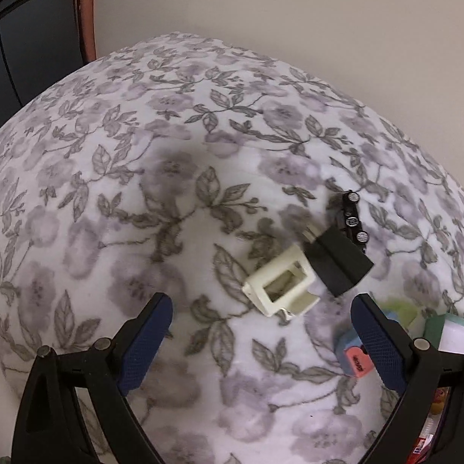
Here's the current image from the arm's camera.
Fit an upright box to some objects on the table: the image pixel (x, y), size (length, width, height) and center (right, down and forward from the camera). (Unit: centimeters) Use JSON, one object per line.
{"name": "cream plastic part", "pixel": [282, 284], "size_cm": [5.3, 4.6, 2.9], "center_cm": [4.0, 4.6, 17.5]}

